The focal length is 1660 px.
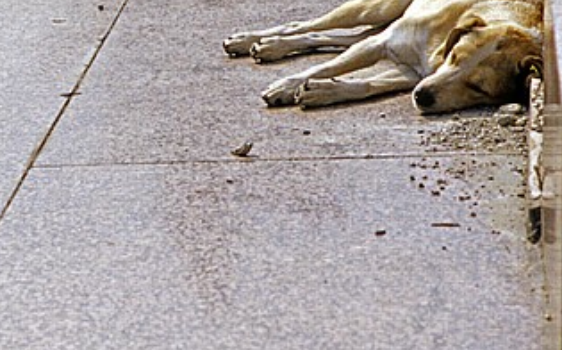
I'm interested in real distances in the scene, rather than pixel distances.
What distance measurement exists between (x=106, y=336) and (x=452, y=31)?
2.06 m

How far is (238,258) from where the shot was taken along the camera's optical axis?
15.6 ft

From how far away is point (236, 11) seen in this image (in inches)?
283

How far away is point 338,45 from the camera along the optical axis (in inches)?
261

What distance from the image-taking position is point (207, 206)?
5.15 meters

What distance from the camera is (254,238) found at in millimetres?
4891

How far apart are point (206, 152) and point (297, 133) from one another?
14.0 inches

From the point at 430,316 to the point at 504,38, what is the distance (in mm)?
1633

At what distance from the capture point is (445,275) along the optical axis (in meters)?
4.57

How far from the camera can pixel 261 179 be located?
5.34m

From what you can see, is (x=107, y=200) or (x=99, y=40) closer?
(x=107, y=200)

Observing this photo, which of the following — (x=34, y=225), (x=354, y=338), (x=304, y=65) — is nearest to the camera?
(x=354, y=338)

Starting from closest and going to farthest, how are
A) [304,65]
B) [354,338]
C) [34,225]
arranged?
[354,338], [34,225], [304,65]

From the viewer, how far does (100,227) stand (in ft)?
16.5

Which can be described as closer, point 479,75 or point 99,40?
point 479,75

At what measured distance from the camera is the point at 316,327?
4310 mm

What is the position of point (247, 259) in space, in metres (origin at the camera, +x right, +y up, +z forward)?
(-0.10, -0.24, 4.74)

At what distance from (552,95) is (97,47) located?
10.4 ft

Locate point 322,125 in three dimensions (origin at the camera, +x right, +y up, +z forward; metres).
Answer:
(0.14, 0.17, 5.82)

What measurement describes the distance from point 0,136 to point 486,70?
171 cm

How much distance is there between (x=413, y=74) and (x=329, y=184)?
1.05 metres

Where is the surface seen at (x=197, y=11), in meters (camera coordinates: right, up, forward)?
(-0.36, 0.71, 7.23)

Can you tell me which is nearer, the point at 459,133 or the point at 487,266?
the point at 487,266
